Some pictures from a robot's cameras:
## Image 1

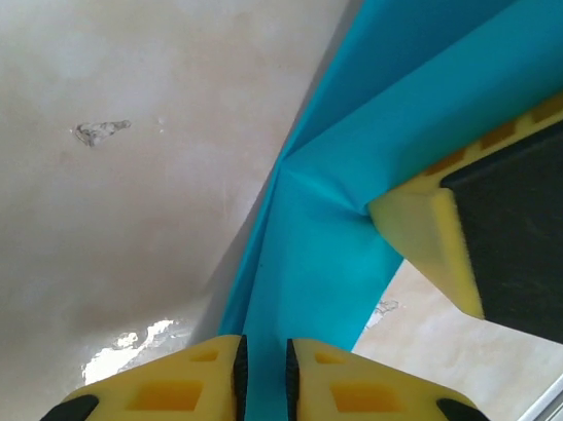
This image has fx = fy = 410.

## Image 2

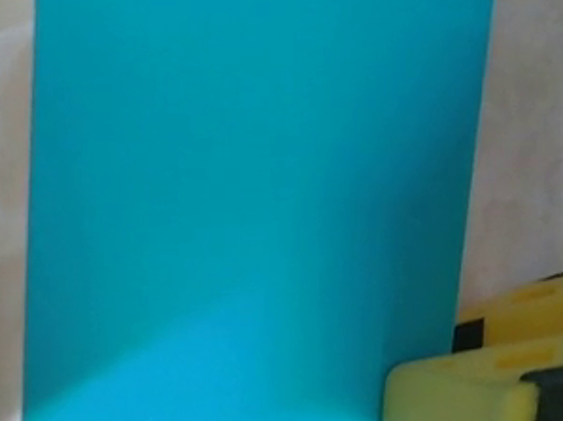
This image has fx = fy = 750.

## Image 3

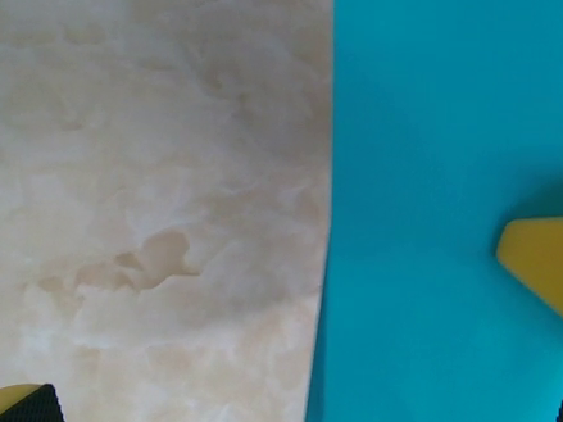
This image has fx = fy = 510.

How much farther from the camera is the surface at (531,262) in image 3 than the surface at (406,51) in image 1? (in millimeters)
47 millimeters

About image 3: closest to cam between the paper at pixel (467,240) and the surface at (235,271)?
the paper at pixel (467,240)

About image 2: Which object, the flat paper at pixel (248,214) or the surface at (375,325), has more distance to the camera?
the surface at (375,325)

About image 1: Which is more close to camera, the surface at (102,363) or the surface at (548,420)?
the surface at (102,363)

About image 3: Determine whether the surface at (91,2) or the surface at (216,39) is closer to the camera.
the surface at (91,2)

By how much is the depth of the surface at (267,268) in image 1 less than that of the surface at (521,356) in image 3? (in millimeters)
62 millimeters

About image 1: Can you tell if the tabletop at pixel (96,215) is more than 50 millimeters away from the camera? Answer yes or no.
yes

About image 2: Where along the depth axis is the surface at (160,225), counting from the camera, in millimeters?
approximately 120 millimeters

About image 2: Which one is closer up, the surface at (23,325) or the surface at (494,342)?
the surface at (23,325)

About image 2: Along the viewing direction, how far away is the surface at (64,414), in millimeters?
approximately 110 millimeters

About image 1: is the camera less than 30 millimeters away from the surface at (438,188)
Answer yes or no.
no

